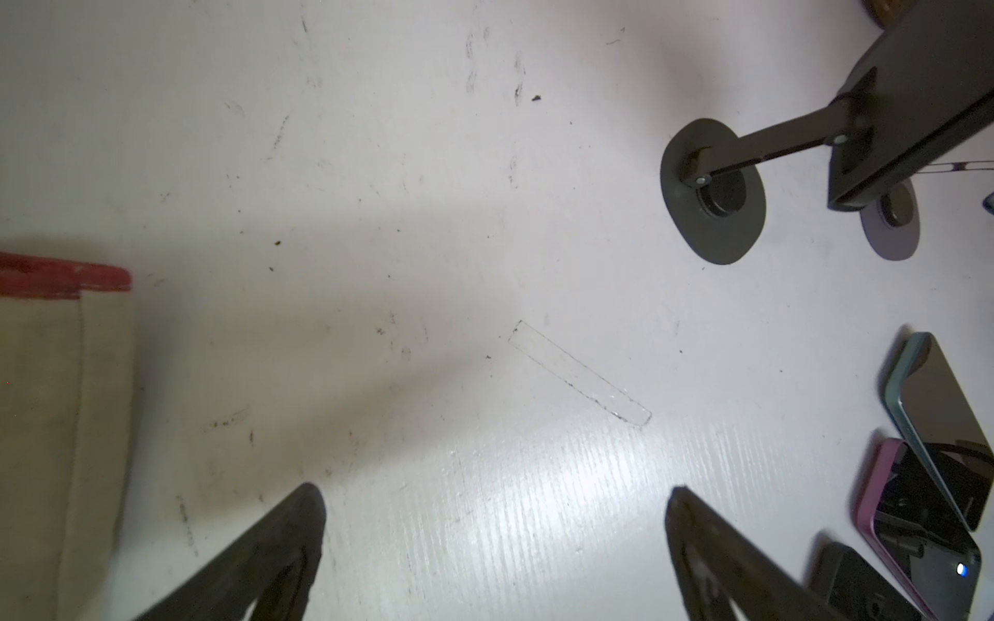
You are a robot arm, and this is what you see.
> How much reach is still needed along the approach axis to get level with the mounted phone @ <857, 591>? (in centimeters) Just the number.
5.4
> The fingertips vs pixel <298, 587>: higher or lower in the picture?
higher
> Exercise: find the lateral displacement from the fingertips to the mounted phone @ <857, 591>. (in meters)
right 0.225
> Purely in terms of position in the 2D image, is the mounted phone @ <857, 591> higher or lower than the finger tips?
lower
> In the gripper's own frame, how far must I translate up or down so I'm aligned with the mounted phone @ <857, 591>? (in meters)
down 0.156
